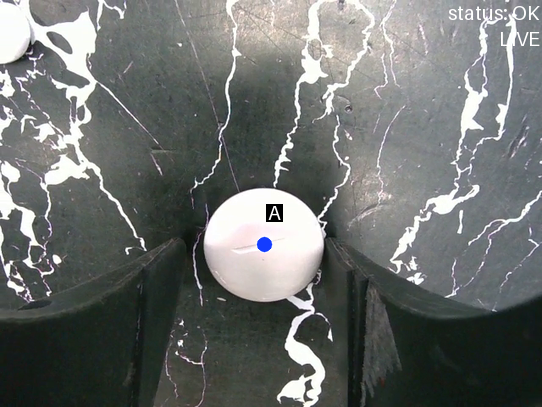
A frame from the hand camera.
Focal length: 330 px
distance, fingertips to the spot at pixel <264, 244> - 1.8 centimetres
